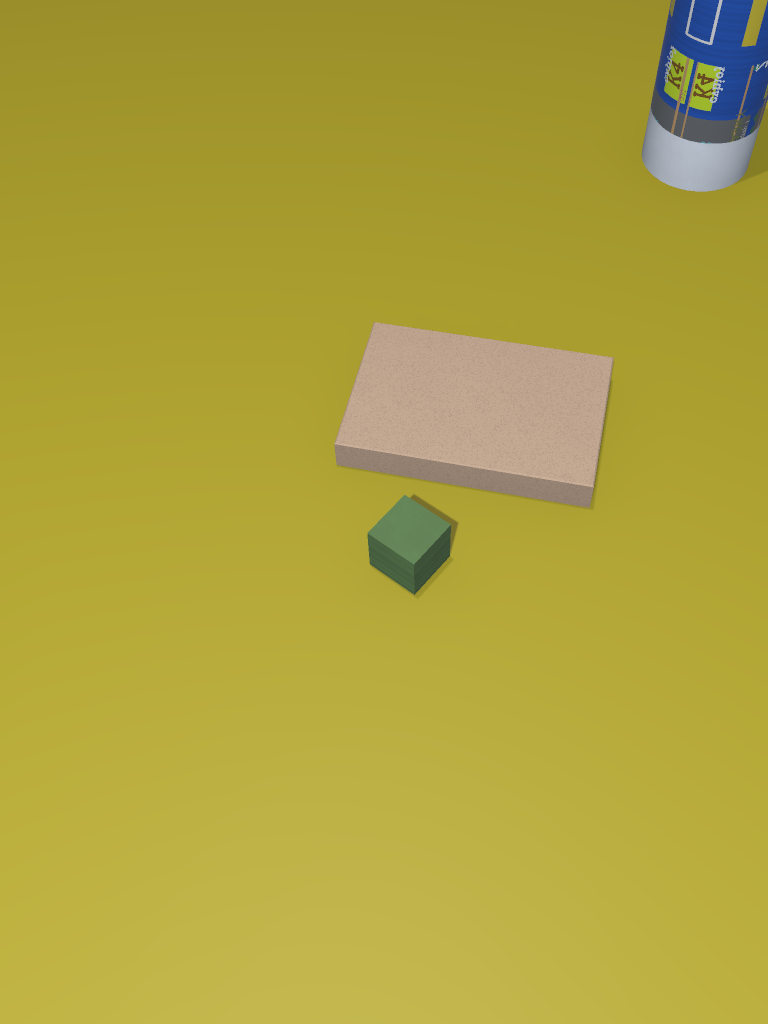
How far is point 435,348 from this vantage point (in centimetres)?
66.2

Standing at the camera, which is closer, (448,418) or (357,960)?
(357,960)

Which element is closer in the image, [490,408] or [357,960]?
[357,960]

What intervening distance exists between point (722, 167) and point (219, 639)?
47.6 cm

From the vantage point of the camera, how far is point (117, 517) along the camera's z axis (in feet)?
2.05

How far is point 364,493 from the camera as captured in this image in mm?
629

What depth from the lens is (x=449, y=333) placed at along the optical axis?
66.9cm

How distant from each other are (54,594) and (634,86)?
0.58 metres

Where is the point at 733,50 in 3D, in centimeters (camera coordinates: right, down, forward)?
(21.8, -28.7, 67.7)

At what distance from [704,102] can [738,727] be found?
0.41 meters

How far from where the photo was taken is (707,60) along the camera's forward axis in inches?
27.07

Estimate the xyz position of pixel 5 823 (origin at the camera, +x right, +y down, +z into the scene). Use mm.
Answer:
(-183, 151, 526)

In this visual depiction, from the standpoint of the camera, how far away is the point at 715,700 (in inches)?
21.64

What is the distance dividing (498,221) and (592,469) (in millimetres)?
235

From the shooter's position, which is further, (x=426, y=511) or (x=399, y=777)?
(x=426, y=511)

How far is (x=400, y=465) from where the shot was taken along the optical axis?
0.63 meters

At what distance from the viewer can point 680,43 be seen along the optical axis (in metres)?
0.69
